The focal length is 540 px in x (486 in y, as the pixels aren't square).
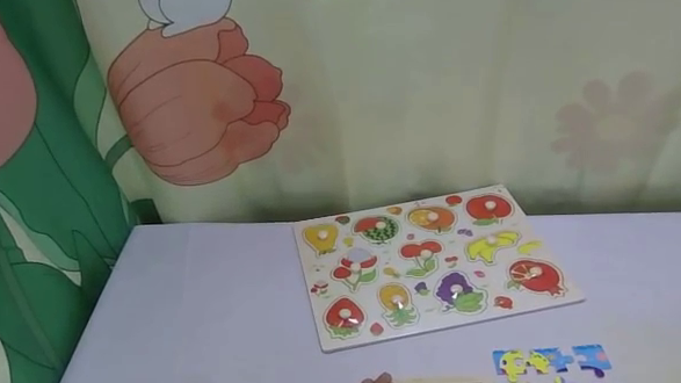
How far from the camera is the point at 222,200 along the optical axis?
2.610 feet

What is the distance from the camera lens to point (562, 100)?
2.238 feet

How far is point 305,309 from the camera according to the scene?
616 millimetres

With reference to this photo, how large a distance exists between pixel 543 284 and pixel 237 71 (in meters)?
0.454

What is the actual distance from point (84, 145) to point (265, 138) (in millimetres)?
235

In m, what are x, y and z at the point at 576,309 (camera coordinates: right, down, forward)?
(0.258, 0.143, 0.589)

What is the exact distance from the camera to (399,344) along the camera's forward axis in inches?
22.47

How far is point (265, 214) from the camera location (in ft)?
2.731

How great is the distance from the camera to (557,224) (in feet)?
2.278

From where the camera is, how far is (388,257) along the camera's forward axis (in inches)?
26.43

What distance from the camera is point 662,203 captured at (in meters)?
0.777

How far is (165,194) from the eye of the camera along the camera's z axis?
0.771 meters

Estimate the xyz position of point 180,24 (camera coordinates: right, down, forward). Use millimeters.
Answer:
(-175, -200, 610)

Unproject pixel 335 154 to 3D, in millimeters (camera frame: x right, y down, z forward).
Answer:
(-8, -54, 730)

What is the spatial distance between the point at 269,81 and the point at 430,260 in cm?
31.3
